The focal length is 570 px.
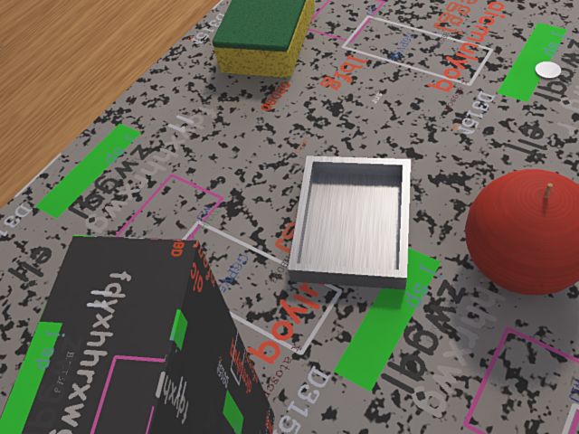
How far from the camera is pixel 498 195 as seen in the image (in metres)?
0.331

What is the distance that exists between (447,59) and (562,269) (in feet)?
0.811

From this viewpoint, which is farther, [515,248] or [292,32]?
[292,32]

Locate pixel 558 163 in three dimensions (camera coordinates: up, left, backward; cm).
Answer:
(3.9, -19.7, -41.9)

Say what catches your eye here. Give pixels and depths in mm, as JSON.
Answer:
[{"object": "coin", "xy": [547, 70], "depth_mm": 473}]

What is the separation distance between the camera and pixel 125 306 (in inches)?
6.74

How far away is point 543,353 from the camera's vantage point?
13.36 inches

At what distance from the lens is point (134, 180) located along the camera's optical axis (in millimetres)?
456

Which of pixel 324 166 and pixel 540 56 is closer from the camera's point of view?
pixel 324 166

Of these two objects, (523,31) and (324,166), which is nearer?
(324,166)

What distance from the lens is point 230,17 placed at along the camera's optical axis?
0.509 m

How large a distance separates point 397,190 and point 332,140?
73 mm

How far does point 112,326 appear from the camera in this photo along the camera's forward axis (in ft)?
0.551

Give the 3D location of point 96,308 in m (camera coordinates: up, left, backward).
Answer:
(-0.028, 0.058, -0.172)

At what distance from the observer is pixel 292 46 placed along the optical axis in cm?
49.5

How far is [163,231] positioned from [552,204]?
26.2 centimetres

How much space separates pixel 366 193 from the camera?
419mm

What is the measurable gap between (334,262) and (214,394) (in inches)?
7.54
